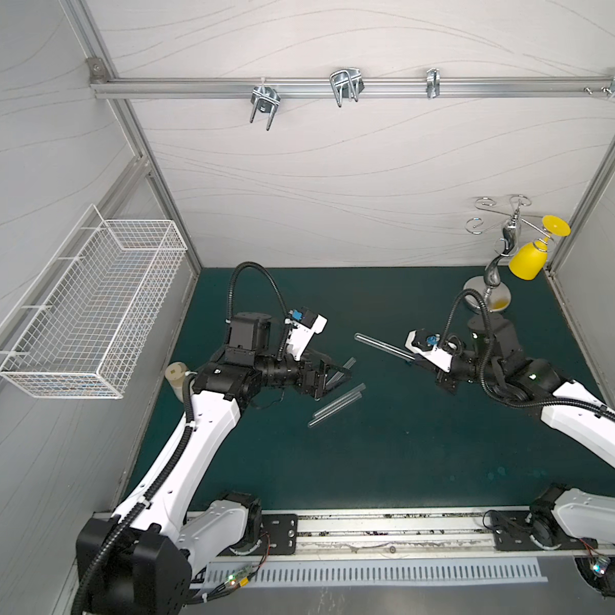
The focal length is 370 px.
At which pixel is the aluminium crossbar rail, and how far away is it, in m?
(568, 86), 0.819 m
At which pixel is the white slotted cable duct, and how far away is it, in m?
(259, 573), 0.707 m
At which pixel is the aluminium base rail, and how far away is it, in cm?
(323, 535), 75.9 cm
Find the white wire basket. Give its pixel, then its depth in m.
(96, 304), 0.727 m
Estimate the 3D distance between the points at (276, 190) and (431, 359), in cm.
67.3
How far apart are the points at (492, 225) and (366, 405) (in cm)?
55.3
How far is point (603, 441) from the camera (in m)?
0.483
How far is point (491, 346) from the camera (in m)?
0.578
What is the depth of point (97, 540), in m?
0.379
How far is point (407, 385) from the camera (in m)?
0.972
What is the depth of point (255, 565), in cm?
70.7
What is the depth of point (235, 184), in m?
1.019
